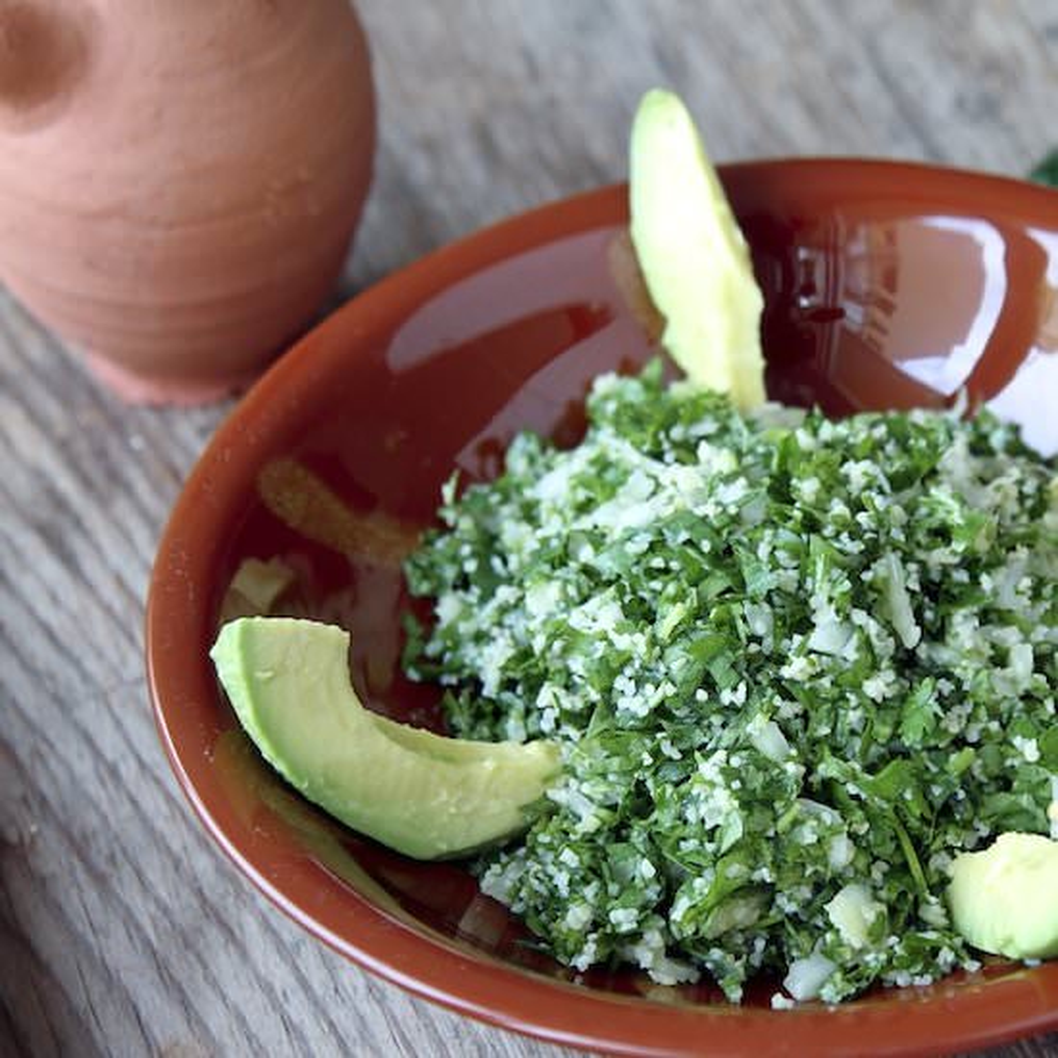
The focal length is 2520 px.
Input: Pixel column 1024, row 624 — depth? Tell me briefly.
Output: It's roughly 537 millimeters from the lens.
Input: What's the depth to the green avocado wedge seen at column 370, row 745? Tell me briefly.
Output: Roughly 516 millimeters from the viewpoint.
Input: Tell me if pixel column 658, row 776 is beyond 1000 millimeters from the camera. Reply YES or NO.
Output: NO.
Input: Please report the distance between the lens and pixel column 716, row 885. Tell me briefly.
Output: Around 503 millimeters.
